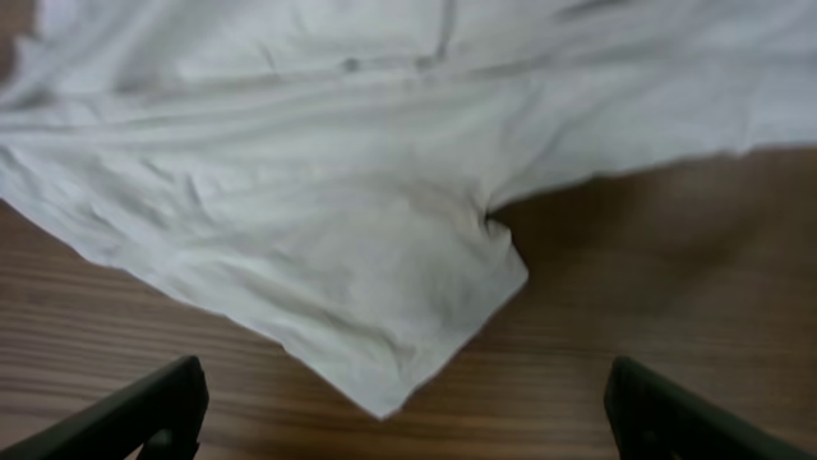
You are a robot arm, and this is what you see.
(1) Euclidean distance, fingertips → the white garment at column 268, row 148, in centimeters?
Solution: 19.6 cm.
